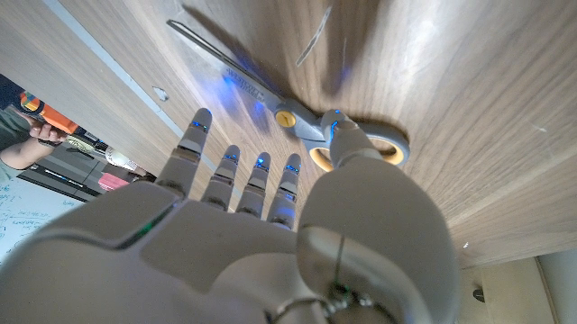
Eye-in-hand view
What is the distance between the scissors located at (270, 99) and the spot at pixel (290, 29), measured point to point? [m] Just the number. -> 0.054
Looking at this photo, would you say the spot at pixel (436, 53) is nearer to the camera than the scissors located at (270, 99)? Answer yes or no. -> yes
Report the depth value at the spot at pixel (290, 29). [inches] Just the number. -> 4.6
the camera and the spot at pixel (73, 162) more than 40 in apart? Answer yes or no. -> yes
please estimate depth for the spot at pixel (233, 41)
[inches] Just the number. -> 5.3
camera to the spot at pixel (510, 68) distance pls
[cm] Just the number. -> 10.2
